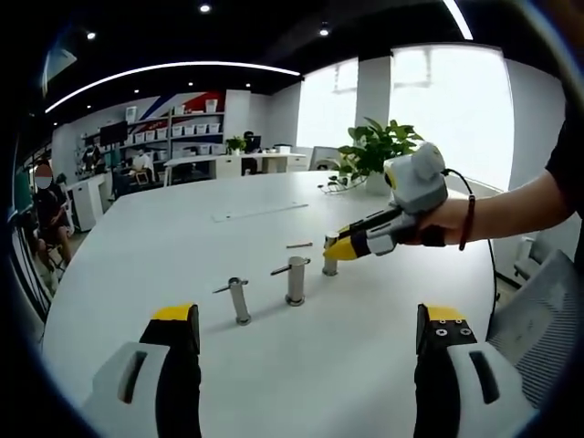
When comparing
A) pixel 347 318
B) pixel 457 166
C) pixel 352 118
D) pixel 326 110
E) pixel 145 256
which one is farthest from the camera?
pixel 326 110

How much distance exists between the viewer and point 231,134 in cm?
469.4

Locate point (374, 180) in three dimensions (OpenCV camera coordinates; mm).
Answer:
(313, -188, 805)

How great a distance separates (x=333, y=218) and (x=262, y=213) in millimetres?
198

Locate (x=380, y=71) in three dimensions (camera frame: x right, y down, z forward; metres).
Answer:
(1.160, -2.306, 2.113)

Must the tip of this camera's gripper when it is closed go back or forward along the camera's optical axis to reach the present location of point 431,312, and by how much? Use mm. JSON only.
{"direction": "back", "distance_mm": 33}

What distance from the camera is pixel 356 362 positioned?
0.158 metres

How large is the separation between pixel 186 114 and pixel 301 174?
15.412ft

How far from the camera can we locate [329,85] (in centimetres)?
318.1

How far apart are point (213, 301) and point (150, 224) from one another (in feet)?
1.207

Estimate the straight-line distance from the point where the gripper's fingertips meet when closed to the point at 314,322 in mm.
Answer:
113

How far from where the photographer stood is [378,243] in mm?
221

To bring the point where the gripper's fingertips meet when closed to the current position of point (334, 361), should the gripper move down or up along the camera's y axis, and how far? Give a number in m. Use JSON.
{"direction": "down", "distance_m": 0.085}

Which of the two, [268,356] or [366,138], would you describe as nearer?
[268,356]

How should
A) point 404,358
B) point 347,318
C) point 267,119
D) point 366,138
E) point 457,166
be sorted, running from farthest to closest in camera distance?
point 267,119 > point 457,166 > point 366,138 > point 347,318 > point 404,358

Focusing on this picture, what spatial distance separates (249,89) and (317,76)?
2.322 metres

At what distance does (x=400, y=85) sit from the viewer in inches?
78.62

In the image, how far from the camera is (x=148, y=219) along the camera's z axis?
0.436 metres

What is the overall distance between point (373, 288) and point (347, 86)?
146.81 inches

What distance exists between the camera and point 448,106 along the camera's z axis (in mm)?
1549

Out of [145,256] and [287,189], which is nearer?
[145,256]

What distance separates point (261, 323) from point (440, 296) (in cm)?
27.8

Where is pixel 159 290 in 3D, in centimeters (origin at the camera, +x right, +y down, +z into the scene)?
(-21.8, 10.2, 21.7)

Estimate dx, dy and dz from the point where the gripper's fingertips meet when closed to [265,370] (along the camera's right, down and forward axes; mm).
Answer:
(-42, 86, 31)

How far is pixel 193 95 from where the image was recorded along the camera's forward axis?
388.0cm

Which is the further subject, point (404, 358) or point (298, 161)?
point (298, 161)

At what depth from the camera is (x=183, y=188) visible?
0.777m
